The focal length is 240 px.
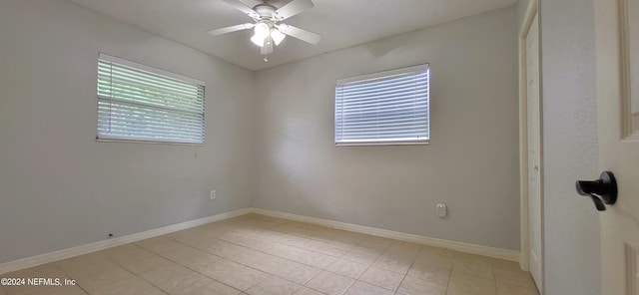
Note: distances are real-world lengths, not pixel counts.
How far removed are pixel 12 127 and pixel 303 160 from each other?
111 inches

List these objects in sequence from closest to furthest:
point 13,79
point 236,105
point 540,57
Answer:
point 540,57 < point 13,79 < point 236,105

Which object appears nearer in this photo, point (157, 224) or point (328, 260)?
point (328, 260)

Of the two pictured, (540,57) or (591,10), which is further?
(540,57)

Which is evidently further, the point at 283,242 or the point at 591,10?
the point at 283,242

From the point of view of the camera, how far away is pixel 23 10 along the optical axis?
2.07 meters

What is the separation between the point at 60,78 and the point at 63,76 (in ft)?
0.10

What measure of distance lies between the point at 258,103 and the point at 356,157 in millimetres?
2042

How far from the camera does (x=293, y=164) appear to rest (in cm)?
371

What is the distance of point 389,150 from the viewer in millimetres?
2900

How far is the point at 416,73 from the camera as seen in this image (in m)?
2.75

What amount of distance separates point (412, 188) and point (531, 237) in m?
1.06

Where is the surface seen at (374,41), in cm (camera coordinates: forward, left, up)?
(304, -69, 133)

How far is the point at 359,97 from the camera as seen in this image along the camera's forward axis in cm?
315

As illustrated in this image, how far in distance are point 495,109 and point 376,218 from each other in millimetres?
1715

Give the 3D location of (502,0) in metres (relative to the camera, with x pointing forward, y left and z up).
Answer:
(2.23, -1.68, 1.35)

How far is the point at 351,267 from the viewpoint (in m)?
2.13

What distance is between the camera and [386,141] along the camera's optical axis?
291 centimetres

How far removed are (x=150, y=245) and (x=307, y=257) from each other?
5.60 ft

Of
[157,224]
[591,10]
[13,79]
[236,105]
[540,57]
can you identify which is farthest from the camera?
[236,105]

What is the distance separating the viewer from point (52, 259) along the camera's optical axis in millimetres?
2168

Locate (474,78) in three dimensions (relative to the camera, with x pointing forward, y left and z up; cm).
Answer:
(245, -157, 70)

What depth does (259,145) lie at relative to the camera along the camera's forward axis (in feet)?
13.5
